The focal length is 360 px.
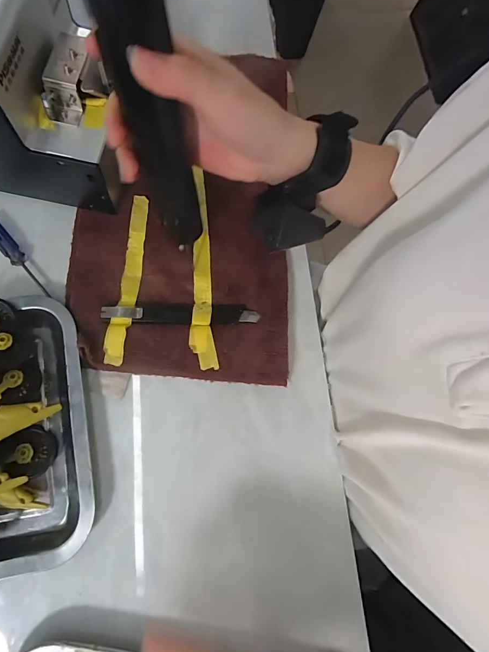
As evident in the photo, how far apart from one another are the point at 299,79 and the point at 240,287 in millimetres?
1543

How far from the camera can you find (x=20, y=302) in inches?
11.11

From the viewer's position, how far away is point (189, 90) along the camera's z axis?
179 millimetres

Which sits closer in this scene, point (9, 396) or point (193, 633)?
point (9, 396)

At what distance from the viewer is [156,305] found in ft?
1.024

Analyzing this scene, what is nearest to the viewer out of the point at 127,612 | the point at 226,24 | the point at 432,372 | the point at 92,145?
the point at 432,372

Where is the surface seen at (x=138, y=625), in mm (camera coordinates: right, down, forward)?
(-83, 219, 273)

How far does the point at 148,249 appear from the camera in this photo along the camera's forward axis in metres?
0.323

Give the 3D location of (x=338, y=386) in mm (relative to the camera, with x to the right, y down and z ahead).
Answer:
(70, 47, 323)

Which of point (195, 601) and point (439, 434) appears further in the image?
point (195, 601)

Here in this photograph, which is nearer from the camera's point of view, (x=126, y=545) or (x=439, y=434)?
(x=439, y=434)

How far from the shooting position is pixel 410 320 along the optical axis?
223mm

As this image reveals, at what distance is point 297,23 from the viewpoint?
1204 mm

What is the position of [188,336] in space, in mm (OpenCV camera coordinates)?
(-54, 7, 311)

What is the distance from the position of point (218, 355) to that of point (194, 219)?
0.116 meters

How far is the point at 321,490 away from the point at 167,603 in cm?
14.7

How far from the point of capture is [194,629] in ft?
0.923

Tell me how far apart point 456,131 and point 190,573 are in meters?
0.368

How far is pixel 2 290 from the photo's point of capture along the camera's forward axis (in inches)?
11.56

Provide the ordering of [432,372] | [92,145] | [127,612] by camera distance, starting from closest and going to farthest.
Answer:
[432,372]
[92,145]
[127,612]

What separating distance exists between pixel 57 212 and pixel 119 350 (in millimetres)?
146

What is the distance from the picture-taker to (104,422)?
0.294m

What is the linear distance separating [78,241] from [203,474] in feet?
0.762
